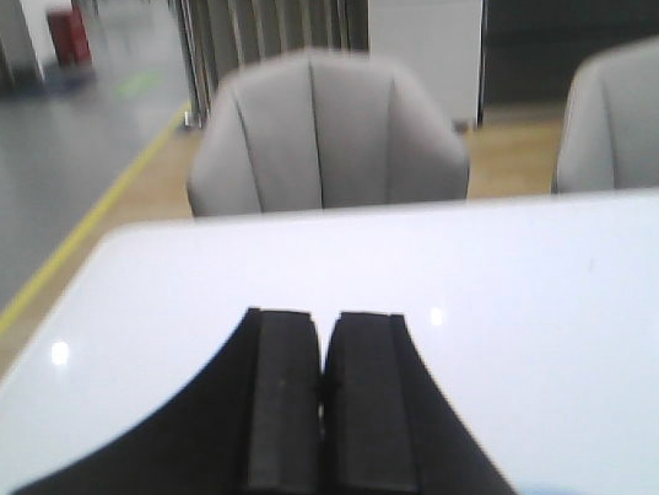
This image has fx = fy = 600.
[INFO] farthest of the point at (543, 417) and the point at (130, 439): The point at (543, 417).
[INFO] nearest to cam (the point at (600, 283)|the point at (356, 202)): The point at (600, 283).
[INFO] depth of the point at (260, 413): 0.09 meters.
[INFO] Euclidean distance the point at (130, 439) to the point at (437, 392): 0.04 meters.
